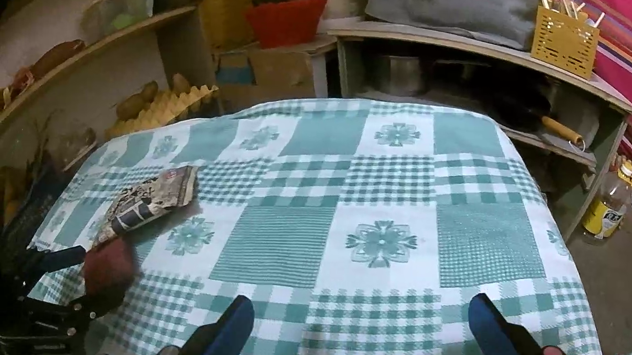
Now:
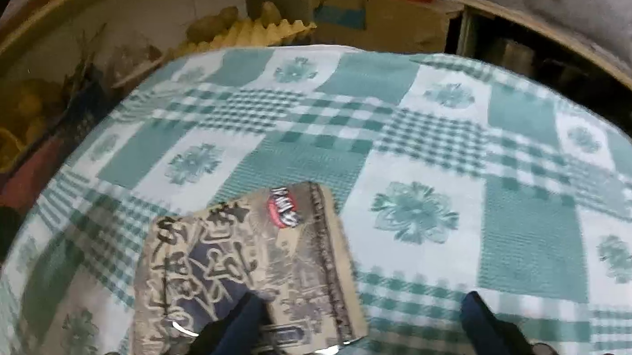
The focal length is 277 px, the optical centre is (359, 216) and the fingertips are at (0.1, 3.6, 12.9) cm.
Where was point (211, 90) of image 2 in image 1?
[117, 172]
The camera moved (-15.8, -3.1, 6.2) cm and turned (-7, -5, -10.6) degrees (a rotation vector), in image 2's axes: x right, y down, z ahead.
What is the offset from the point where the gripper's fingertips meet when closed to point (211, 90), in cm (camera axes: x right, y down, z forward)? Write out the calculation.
Same point in image 1: (117, 172)
Lens distortion: too large to triangulate
Depth: about 24.4 cm
Right of the camera: about -16.0 cm
Down from the camera: about -13.6 cm
Offset = (right, down, depth) - fingertips = (-16.0, -13.6, 24.4) - (0.1, 3.6, 12.9) = (-16.1, -17.2, 11.5) cm
If I closed now, would that point be between the fingertips? no
